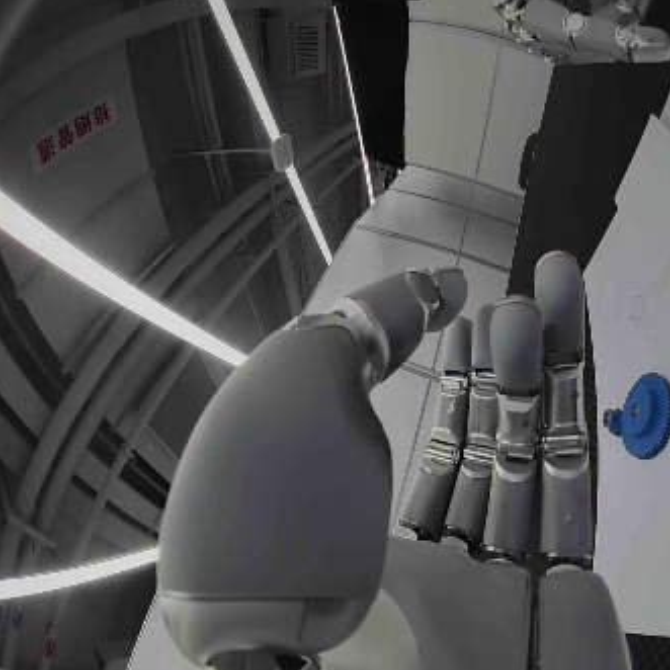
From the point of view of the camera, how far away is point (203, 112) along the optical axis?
2.353 metres

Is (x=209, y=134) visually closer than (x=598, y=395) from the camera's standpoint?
No

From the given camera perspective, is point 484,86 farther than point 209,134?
No

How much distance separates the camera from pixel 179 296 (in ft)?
6.485

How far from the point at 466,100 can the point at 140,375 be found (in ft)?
9.035

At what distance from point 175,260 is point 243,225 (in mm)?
664

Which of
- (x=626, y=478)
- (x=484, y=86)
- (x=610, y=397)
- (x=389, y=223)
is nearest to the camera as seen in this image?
(x=626, y=478)

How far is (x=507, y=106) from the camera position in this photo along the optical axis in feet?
4.545

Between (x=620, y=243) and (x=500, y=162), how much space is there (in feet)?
6.442

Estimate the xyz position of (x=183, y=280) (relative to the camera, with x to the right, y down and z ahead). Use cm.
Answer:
(-120.8, -36.6, 204.2)

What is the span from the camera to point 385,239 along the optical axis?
76.85 inches

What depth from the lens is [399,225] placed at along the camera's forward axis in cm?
201.8

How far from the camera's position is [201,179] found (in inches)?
98.44

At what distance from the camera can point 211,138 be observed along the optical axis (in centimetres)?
249.3

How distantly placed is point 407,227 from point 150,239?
201.9 cm

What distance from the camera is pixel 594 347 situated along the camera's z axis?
25.8 centimetres

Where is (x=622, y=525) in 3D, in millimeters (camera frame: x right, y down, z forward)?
(249, 130, 127)
